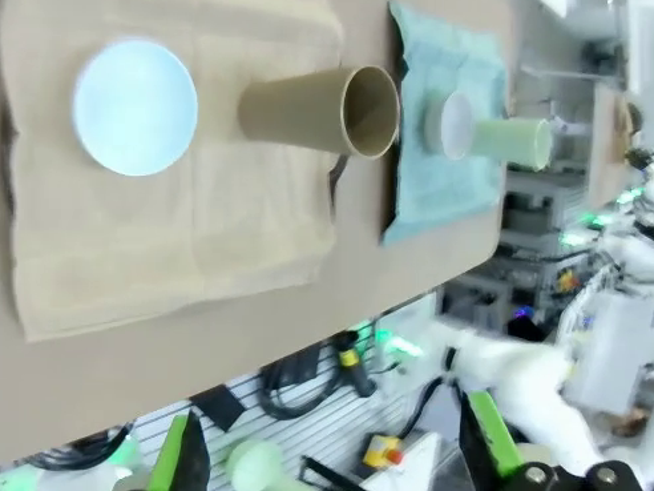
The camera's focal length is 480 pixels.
(1) Which is farther from the spot the photo was taken from, the tan-brown cup at pixel (x=319, y=113) or point (x=108, y=489)?
[A] the tan-brown cup at pixel (x=319, y=113) [B] point (x=108, y=489)
Solution: B
(2) I need to know which of point (x=83, y=407) and the pale blue bowl at pixel (x=137, y=107) is farther from the camera.
[A] point (x=83, y=407) [B] the pale blue bowl at pixel (x=137, y=107)
Solution: A
(3) Does point (x=371, y=206) or point (x=489, y=16) sit farther from the camera?
[A] point (x=489, y=16) [B] point (x=371, y=206)
Solution: A
(4) distance camera point (x=154, y=445)
[A] 689 mm [B] 453 mm
Solution: A
(5) which one is more distant point (x=366, y=434) or point (x=265, y=218)
[A] point (x=265, y=218) [B] point (x=366, y=434)
Solution: B
